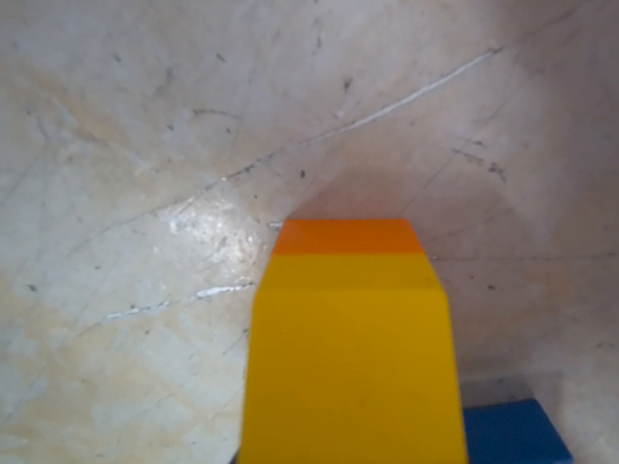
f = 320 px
**The blue brick at x=521, y=459 - right of the hand or not? Format: JSON**
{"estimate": true}

**Up or down from the gripper's aim in the wrist cam: how far to the blue brick at x=521, y=459? [centimetres] Format: JSON Count up as positive.**
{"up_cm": -0.7}

